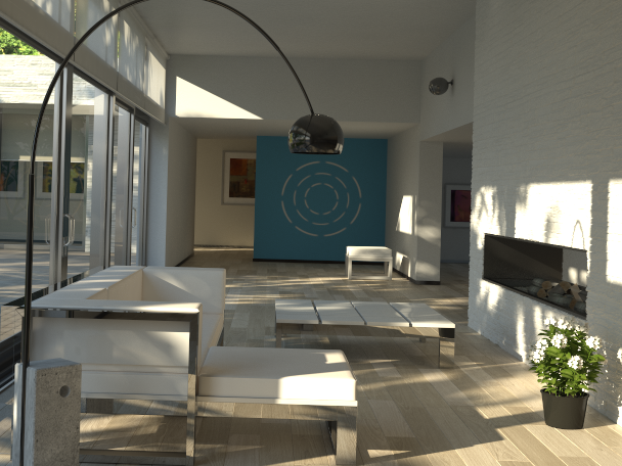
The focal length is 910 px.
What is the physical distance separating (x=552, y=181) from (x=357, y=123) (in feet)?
22.1

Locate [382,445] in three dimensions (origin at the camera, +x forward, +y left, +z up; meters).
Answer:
(4.31, -0.33, -0.99)

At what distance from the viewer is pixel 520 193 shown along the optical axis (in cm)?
685

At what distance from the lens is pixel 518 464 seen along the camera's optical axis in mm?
4097

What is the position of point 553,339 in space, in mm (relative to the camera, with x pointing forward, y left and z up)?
(4682, -1218, -534)

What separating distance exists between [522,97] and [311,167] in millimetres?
9119

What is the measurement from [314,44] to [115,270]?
623cm

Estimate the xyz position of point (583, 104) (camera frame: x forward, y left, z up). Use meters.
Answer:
(5.48, -1.62, 0.77)

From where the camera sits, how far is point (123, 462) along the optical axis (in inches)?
151

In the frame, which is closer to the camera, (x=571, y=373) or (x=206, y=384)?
(x=206, y=384)

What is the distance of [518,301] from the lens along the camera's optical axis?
22.4 ft

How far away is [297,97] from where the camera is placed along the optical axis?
1232 centimetres

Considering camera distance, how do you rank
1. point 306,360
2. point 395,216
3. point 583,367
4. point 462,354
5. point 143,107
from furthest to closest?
point 395,216
point 143,107
point 462,354
point 583,367
point 306,360

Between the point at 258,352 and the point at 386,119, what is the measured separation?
8241 millimetres

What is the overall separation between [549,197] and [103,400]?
11.3 feet

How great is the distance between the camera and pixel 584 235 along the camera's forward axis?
544 centimetres

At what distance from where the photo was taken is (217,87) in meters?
12.3

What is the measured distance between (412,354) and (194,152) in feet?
34.2

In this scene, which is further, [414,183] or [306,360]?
[414,183]

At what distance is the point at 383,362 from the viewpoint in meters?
6.48

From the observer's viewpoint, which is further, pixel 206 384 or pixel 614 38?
pixel 614 38

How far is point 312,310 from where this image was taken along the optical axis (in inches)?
268

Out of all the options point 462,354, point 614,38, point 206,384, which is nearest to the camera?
point 206,384
